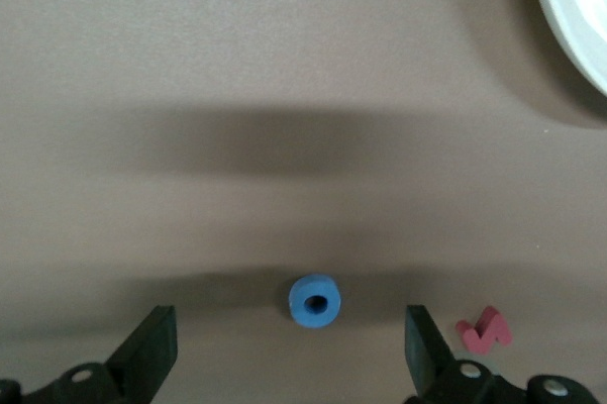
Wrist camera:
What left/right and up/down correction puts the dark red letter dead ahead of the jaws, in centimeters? 10.0 to the right / 3.0 down
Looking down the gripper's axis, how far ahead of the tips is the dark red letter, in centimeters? 4.0
